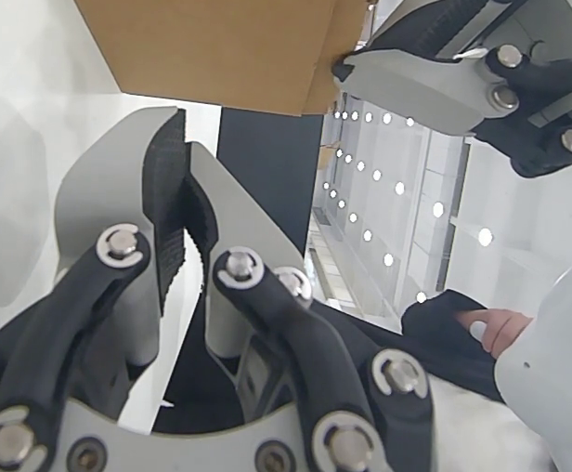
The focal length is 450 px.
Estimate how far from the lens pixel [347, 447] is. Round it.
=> Maybe 7 centimetres.
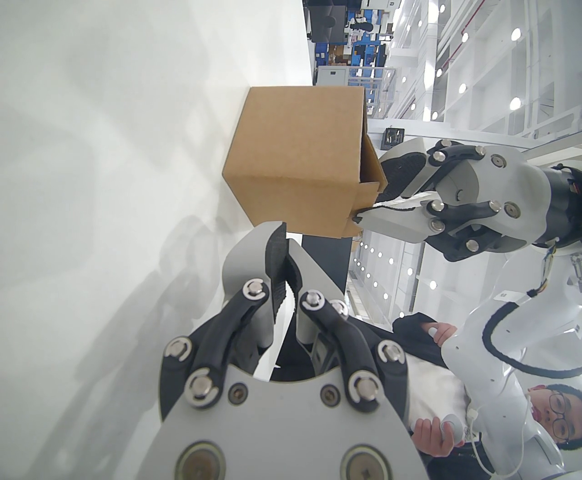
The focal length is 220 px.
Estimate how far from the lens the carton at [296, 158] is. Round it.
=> Maybe 13 centimetres.
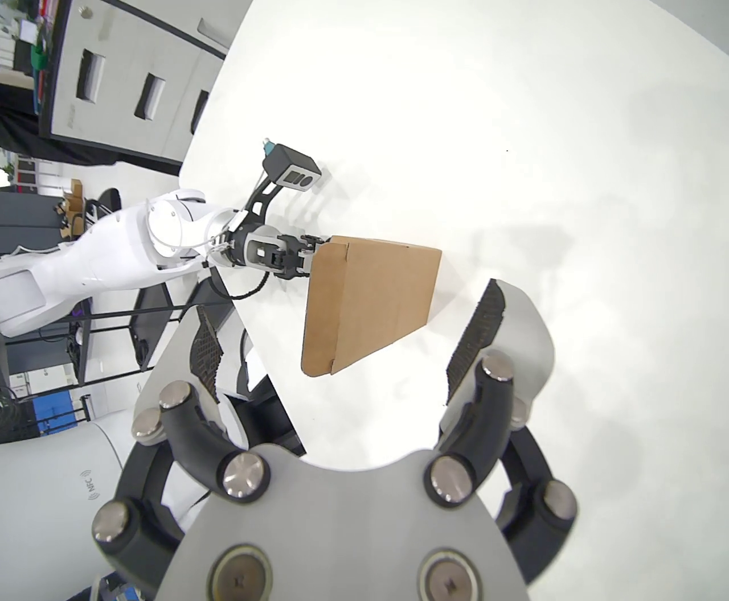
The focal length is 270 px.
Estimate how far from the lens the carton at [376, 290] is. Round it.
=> Maybe 18 centimetres.
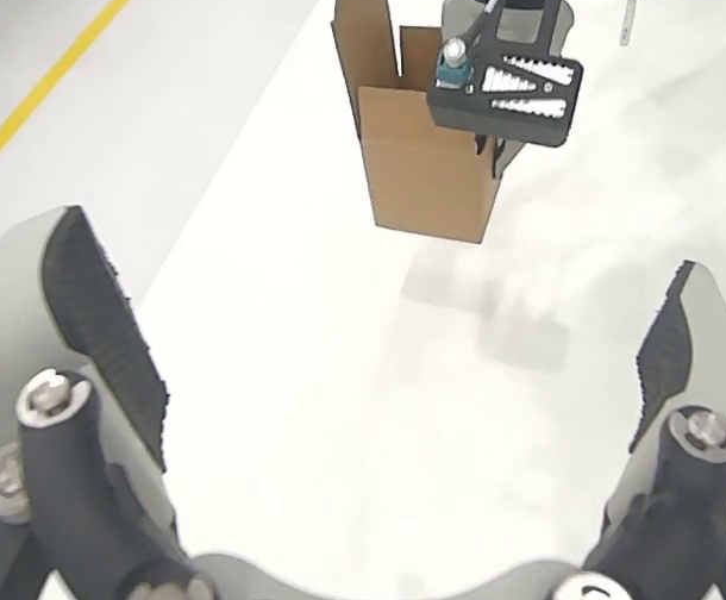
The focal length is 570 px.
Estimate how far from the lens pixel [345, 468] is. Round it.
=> Maybe 44 centimetres.
